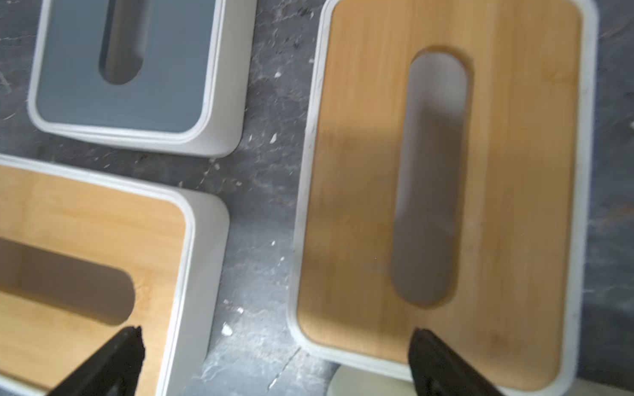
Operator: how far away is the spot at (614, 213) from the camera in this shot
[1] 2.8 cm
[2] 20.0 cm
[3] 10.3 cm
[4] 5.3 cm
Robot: 2
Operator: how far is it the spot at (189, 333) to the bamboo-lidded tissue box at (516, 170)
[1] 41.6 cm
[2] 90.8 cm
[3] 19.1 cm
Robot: 3
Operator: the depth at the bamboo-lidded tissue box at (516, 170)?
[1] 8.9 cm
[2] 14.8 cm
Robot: 2
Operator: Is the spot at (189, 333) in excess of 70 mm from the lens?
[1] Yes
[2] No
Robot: 1
